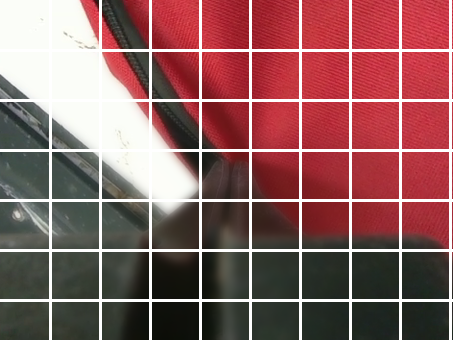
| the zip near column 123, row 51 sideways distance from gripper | 4.7 centimeters left |
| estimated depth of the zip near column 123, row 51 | 15.8 centimeters |
